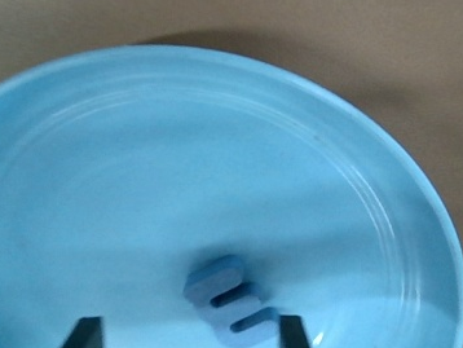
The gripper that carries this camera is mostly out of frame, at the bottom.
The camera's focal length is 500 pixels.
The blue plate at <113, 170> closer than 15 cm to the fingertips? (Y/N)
Y.
